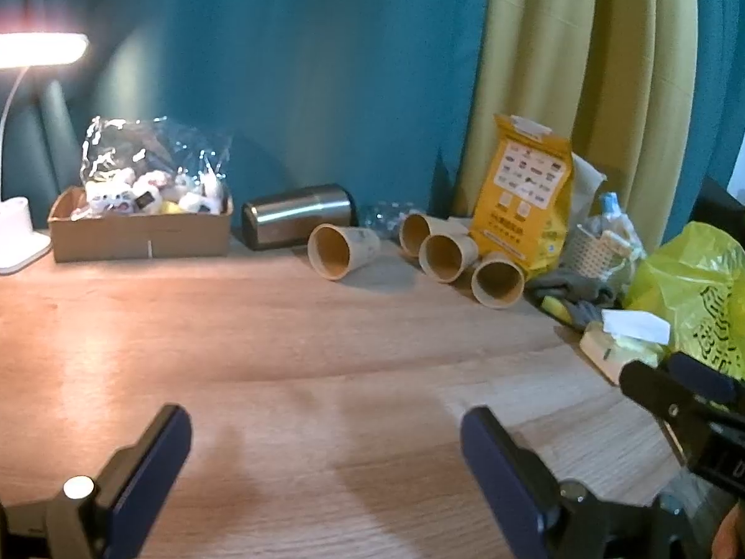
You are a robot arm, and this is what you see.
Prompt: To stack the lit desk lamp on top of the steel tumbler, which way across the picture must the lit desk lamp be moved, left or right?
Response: right

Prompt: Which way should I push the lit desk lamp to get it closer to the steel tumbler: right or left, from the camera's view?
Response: right

